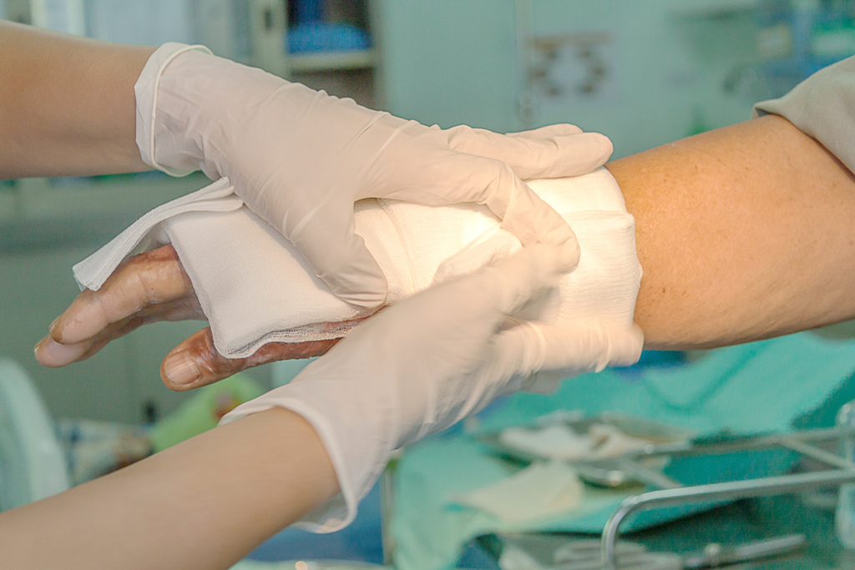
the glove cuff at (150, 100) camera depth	439 millimetres
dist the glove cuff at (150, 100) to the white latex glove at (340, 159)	100 millimetres
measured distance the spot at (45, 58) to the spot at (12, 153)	52 millimetres
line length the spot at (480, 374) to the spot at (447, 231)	76 millimetres
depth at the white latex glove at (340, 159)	419 millimetres
